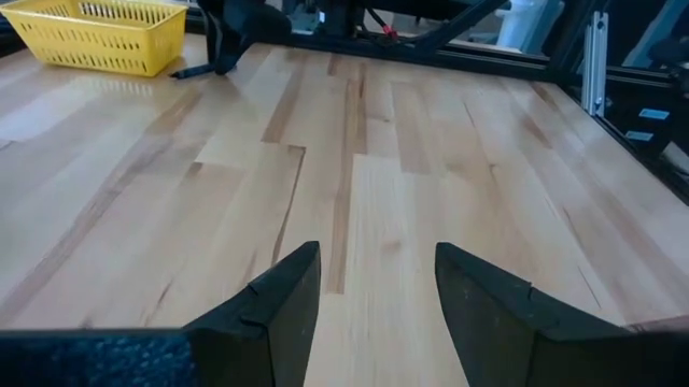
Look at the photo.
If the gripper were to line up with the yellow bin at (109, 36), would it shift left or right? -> Left.
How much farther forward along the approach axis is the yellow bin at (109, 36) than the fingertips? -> 29.5 cm.
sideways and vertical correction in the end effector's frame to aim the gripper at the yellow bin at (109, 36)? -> 25.8 cm to the left; 9.0 cm up.
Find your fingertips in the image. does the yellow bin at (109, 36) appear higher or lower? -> Higher.
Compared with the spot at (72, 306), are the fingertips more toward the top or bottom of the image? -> Top.
